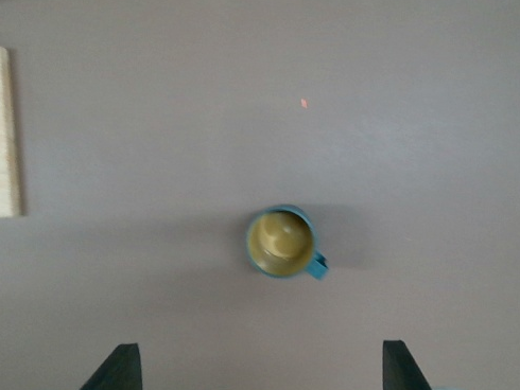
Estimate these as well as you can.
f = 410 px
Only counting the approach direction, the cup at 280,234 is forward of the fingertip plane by 385 millimetres.
